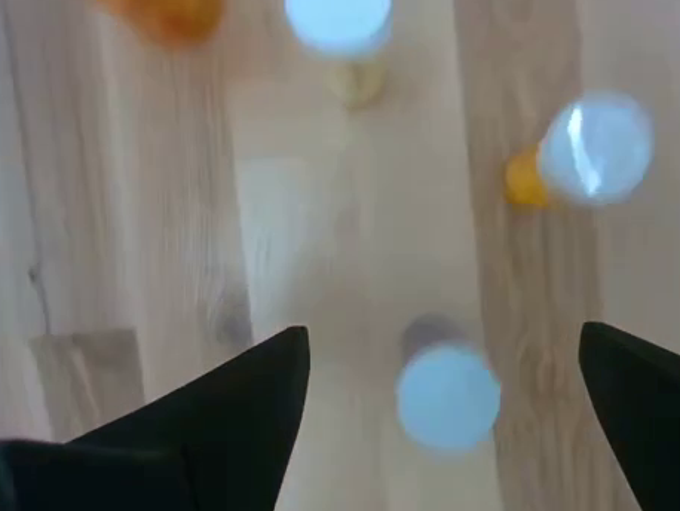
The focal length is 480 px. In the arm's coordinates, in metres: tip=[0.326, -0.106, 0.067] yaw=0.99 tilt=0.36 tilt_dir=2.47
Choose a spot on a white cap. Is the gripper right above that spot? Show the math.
White cap: at (339, 18)
Where the gripper would land: (418, 314)
Error right in the picture ≈ -0.024 m
Error up in the picture ≈ 0.082 m
Picture right, in the arm's axes = (cos(yaw), sin(yaw)) = (cos(0.99), sin(0.99)) = (0.549, 0.836)
Picture up, in the arm's axes = (-sin(yaw), cos(yaw)) = (-0.836, 0.549)
Move = error right × picture right + error up × picture up = -0.024 × (0.549, 0.836) + 0.082 × (-0.836, 0.549) = (-0.082, 0.025) m
Target = tip + move = (0.326, -0.106) + (-0.082, 0.025) = (0.244, -0.081) m
Length of the move = √((-0.082)² + 0.025²) = 0.086 m
Lined up (within 0.02 m)? 0.086 ≥ 0.02, so no
